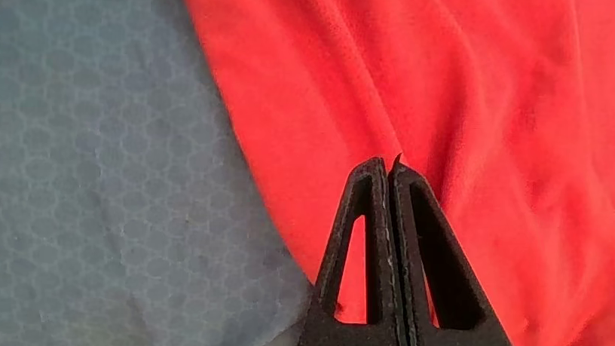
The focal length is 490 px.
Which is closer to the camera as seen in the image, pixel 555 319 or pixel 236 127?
pixel 236 127

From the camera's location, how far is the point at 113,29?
14.9 cm

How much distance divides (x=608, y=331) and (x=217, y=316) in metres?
0.190

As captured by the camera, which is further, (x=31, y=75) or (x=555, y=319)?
(x=555, y=319)

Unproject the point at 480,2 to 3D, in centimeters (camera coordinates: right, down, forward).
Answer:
(6.3, -6.2, 17.7)

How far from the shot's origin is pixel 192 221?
0.170 m

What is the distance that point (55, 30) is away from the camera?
14.6 cm

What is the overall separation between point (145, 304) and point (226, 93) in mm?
79

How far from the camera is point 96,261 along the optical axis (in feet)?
0.544

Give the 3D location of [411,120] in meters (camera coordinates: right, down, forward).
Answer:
(0.037, -0.019, 0.177)

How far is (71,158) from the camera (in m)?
0.155

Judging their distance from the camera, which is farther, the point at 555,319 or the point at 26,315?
the point at 555,319

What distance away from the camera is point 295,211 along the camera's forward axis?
0.171 meters

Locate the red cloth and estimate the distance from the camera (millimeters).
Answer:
(575,102), 192 millimeters

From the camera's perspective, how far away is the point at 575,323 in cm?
23.0

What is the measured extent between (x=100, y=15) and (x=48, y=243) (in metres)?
0.072

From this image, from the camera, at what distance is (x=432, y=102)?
178mm

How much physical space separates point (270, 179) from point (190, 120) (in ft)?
0.105
